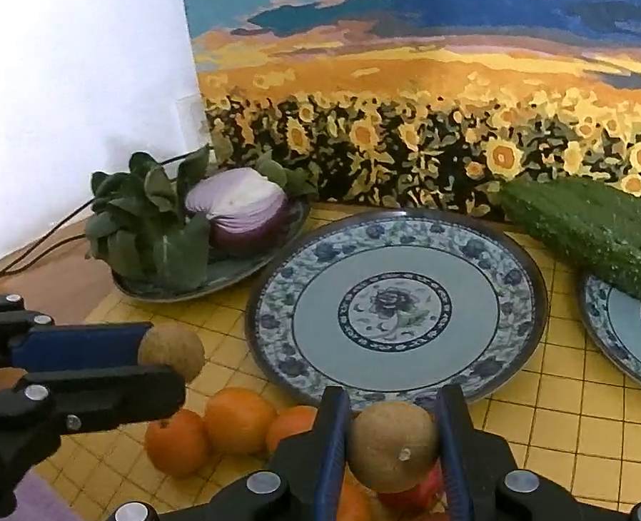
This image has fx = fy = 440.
The camera's distance to the spot at x=599, y=474 comes out to 14.9cm.
The estimated depth of the spot at x=56, y=113 from the camera is 42.7cm.
Out of the spot at x=122, y=95 and the spot at x=397, y=168, closest to the camera is the spot at x=397, y=168.
